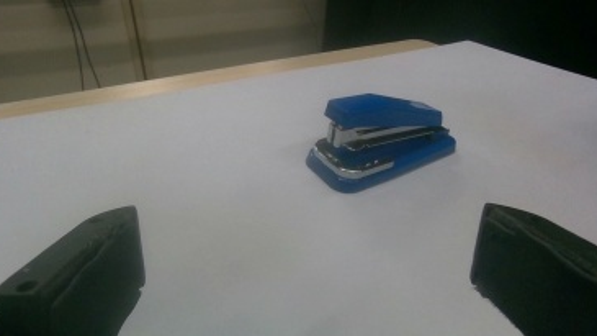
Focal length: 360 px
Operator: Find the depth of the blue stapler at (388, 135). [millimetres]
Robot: ~285 mm.
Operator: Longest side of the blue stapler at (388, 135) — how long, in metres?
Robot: ~0.116 m.
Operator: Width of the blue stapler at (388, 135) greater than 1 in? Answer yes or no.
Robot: Yes.
